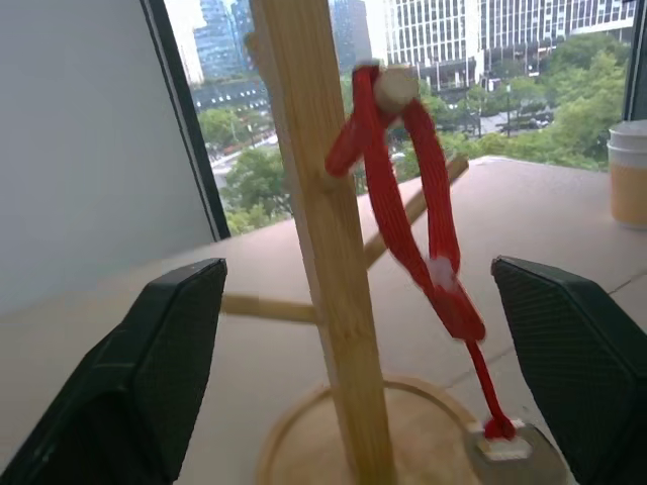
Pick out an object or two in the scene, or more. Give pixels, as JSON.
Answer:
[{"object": "small grey key", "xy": [502, 457]}, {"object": "red keychain", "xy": [439, 210]}]

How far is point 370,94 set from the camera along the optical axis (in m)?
0.090

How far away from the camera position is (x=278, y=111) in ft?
0.427

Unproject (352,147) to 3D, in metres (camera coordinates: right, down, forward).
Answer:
(0.007, -0.024, 0.104)

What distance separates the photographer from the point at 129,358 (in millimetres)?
60

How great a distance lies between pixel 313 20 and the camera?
121mm

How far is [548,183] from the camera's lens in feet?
1.848

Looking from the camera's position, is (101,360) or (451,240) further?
(451,240)

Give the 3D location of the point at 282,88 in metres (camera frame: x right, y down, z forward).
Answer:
(-0.013, -0.046, 0.122)

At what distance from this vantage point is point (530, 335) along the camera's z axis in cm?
8.6

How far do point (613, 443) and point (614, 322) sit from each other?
0.75 inches

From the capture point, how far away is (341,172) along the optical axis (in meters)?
0.124

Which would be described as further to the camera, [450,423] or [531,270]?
[450,423]

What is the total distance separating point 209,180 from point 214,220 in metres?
0.086

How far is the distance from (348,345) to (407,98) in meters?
0.107

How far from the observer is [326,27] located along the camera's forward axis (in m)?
0.123

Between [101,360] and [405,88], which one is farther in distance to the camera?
[405,88]
